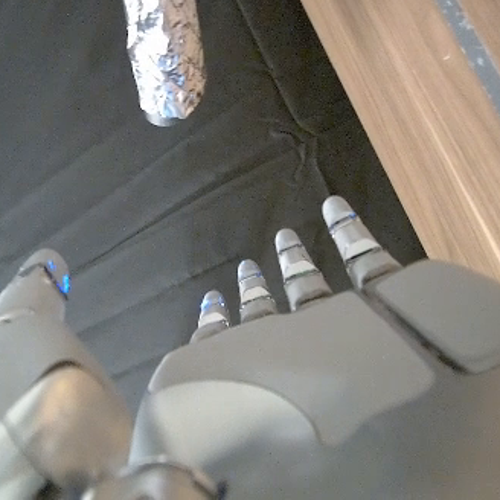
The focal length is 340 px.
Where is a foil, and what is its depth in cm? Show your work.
Position in the image: (153, 11)
Endpoints: (127, 40), (198, 29)
Size in pixels = sqrt((198 - 127)^2 + (40 - 29)^2) = 72 px
Actual size: about 5.2 cm
Distance = focal length * actual size / size in pixels = 340 * 5.2 / 72 = 24.6 cm
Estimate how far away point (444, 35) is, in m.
0.25
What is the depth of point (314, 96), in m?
0.53
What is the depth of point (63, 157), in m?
0.61
